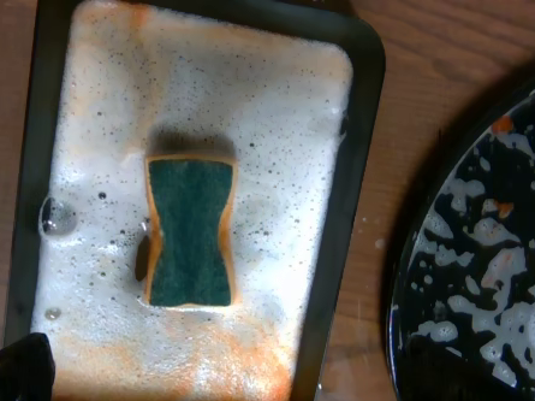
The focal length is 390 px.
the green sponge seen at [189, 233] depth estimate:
22.7 centimeters.
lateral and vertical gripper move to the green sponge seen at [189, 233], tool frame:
Left: 2.1 centimeters / down: 3.5 centimeters.
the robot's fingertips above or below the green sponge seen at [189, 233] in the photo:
Below.
